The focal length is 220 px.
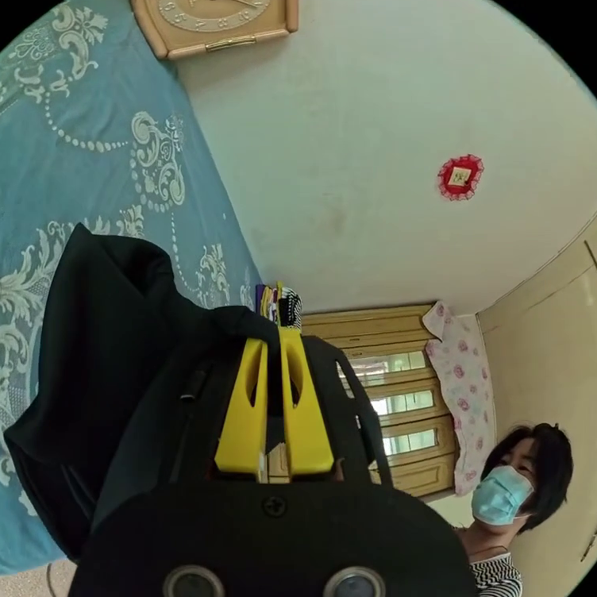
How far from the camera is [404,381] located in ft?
6.449

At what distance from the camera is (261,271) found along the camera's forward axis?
5.086ft

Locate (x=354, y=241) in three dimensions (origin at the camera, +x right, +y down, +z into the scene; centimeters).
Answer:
(35.0, -35.8, 137.8)

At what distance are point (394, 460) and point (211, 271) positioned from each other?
2.190 meters

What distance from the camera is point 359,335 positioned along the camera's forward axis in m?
2.174

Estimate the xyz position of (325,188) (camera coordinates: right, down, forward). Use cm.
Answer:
(13.4, -51.6, 99.8)

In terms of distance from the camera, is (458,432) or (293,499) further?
(458,432)

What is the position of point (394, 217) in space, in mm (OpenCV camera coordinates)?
(549, -469, 1196)

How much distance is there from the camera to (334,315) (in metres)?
2.288

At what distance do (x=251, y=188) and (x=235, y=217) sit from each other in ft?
0.538

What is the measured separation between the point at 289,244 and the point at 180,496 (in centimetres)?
135.1

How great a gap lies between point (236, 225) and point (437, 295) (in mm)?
2135

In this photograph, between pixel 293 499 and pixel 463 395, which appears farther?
pixel 463 395

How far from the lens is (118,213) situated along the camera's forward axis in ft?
0.933

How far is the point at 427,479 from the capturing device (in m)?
1.503

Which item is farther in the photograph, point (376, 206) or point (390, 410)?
point (390, 410)

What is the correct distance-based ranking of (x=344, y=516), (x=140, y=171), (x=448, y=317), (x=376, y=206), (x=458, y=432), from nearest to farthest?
(x=344, y=516)
(x=140, y=171)
(x=376, y=206)
(x=458, y=432)
(x=448, y=317)

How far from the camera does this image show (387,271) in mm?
1718

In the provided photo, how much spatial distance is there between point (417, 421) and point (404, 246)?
1.603 meters

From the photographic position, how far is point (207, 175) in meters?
0.689

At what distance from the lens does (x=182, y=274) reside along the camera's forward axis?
50.5cm

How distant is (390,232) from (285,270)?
29.28 inches

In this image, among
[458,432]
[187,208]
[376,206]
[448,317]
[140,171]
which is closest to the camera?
[140,171]
